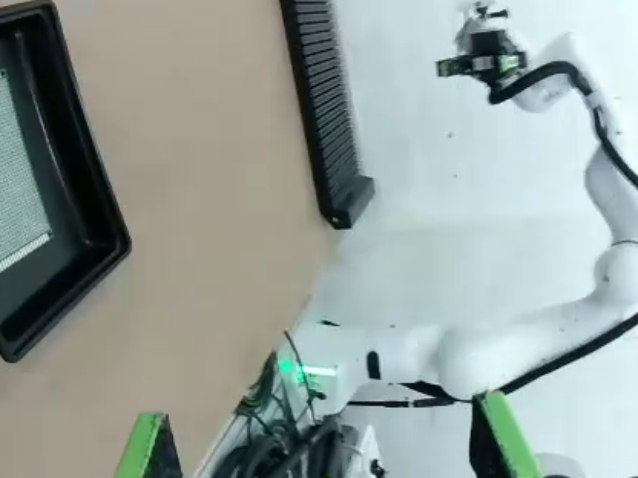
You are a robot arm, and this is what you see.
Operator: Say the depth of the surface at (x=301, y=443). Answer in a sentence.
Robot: Seen from the camera, the surface at (x=301, y=443) lies at a depth of 40.4 in.
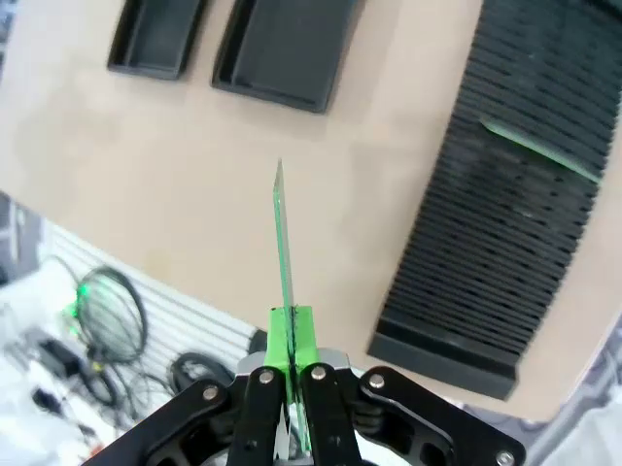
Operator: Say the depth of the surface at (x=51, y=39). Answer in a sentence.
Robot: Seen from the camera, the surface at (x=51, y=39) lies at a depth of 17.2 in.
